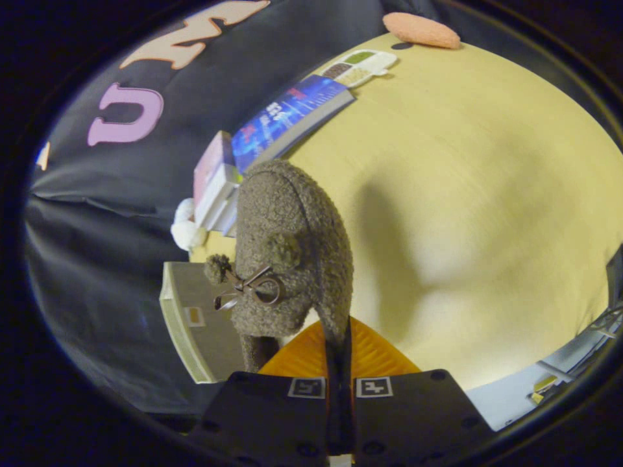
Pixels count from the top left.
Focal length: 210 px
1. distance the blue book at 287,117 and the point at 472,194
34.4 cm.
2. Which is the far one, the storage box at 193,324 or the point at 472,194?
The storage box.
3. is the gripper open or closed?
it looks closed, with its fingers pinched together around the fuzzy grey thing.
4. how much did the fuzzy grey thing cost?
can't tell from the photo
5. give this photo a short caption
fuzzy grey toy over a yellowish tabletop
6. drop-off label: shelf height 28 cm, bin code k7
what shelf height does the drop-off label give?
the label gives a shelf height of 28 cm.
